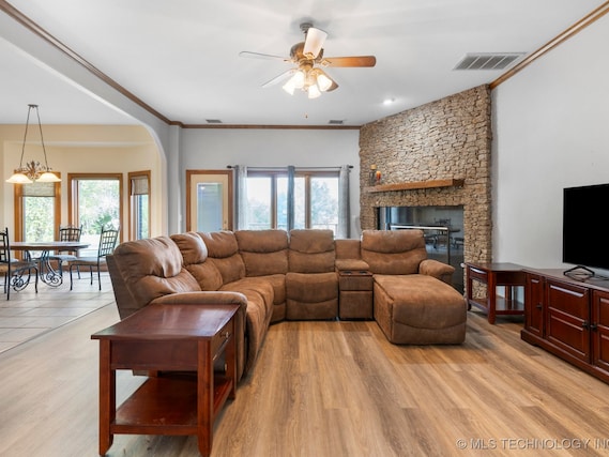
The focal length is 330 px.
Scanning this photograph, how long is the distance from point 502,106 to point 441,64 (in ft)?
3.56

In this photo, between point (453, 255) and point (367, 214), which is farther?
point (367, 214)

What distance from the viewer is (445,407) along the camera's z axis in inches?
78.2

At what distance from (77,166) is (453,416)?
7890mm

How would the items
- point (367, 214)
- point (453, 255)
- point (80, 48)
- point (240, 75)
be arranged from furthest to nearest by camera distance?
point (367, 214)
point (453, 255)
point (240, 75)
point (80, 48)

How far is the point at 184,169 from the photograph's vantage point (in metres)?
6.34

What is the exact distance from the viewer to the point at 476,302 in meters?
3.83

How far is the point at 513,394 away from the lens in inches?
83.9

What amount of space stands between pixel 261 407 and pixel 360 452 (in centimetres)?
66

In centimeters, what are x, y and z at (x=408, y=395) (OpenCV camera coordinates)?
(68, 108, 213)

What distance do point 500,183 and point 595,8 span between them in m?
1.97

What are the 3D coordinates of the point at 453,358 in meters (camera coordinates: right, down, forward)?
(1.23, 1.07, 2.70)

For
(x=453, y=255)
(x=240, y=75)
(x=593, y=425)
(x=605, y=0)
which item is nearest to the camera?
(x=593, y=425)

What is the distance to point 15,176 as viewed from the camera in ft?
17.2

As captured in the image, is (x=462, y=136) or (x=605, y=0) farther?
(x=462, y=136)

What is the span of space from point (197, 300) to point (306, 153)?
4.70 m

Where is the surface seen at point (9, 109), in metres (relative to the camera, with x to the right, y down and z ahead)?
(-4.83, -1.94, 5.43)

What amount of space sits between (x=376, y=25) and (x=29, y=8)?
291 cm

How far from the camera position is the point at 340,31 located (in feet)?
10.1

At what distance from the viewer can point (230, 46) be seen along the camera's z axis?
11.0 ft

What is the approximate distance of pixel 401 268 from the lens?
4.06m

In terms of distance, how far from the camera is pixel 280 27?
3.01 m

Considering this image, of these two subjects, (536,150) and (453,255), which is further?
(453,255)
